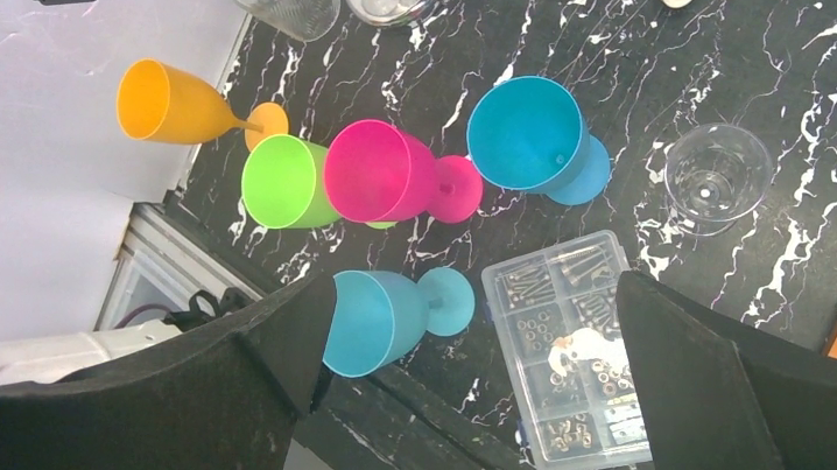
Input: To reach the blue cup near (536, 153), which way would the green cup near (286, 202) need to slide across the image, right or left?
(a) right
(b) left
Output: (a) right
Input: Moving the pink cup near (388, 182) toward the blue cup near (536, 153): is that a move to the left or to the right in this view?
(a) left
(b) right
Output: (b) right
